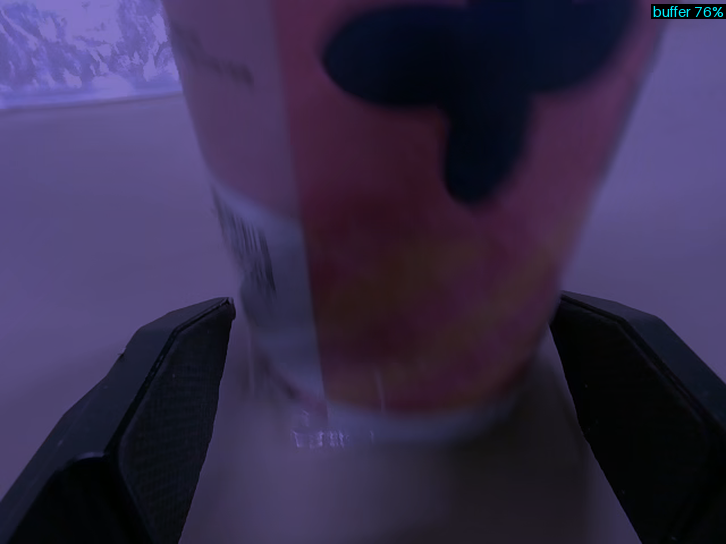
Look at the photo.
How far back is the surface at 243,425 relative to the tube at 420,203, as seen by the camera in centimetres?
3.8 centimeters.
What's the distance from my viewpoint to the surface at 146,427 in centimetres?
6.0 centimeters.
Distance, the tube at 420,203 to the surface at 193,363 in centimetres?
5.1 centimeters.
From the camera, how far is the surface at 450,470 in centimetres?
8.4 centimeters.
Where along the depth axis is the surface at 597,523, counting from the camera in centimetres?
7.5 centimeters.
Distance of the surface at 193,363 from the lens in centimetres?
7.7 centimeters.
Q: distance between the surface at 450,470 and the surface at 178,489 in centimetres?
4.8 centimeters.
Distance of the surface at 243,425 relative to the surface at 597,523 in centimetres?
6.7 centimeters.
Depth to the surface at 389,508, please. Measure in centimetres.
7.9 centimeters.
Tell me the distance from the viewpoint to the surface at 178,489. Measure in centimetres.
6.8 centimeters.
